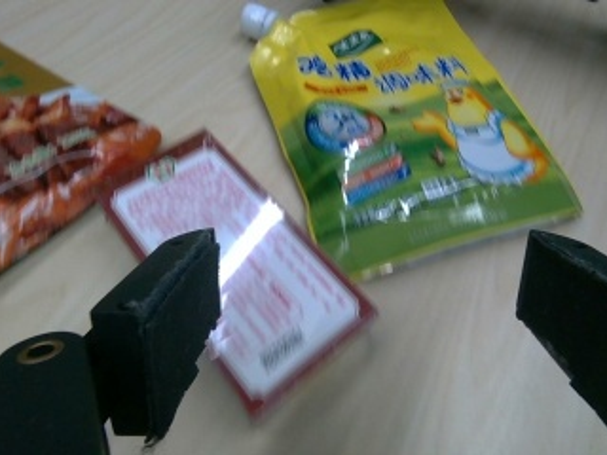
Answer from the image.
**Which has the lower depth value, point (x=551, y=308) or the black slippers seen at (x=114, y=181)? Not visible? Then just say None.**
None

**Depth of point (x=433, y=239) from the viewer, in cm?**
18.8 centimetres

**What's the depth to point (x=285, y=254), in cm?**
16.6 centimetres

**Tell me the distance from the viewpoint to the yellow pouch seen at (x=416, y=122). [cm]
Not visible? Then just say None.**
21.8 centimetres

